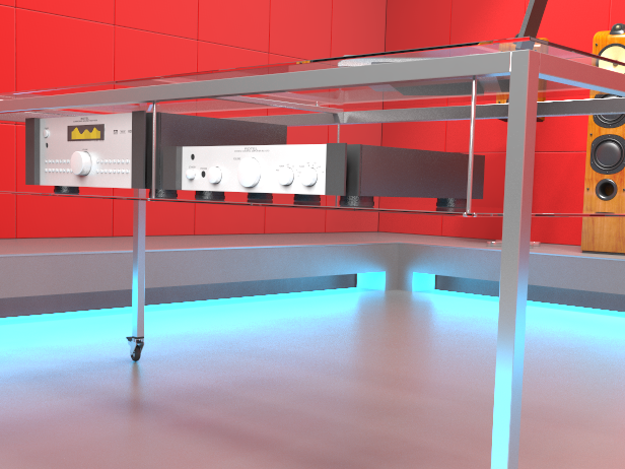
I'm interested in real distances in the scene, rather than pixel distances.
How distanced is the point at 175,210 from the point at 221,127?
9.47 ft

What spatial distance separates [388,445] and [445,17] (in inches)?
160

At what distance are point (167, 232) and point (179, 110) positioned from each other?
2460mm

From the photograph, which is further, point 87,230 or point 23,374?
point 87,230

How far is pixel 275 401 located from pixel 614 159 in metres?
2.57

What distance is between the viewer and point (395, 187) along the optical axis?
1399mm

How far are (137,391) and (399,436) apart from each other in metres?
0.70

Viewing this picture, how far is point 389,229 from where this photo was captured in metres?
5.73

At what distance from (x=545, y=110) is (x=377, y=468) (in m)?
0.72

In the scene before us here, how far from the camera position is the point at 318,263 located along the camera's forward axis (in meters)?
4.24

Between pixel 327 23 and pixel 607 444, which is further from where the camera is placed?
pixel 327 23

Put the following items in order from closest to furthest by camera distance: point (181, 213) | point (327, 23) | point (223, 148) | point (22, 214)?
point (223, 148)
point (22, 214)
point (181, 213)
point (327, 23)

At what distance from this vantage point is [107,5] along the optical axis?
4277 millimetres

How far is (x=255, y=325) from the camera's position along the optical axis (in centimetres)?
332

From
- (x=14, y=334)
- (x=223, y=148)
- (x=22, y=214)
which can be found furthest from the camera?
(x=22, y=214)

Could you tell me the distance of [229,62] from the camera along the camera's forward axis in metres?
4.83

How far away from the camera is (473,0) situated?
5.28m

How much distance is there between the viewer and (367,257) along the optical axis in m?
4.50

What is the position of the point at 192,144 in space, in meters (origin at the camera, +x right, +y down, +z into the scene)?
(-0.23, -0.17, 1.73)

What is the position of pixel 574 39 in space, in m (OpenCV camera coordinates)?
(1.40, -1.04, 4.83)

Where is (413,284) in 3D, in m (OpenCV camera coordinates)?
(0.52, 0.26, 4.62)

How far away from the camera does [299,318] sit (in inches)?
139

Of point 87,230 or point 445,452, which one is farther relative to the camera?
point 87,230
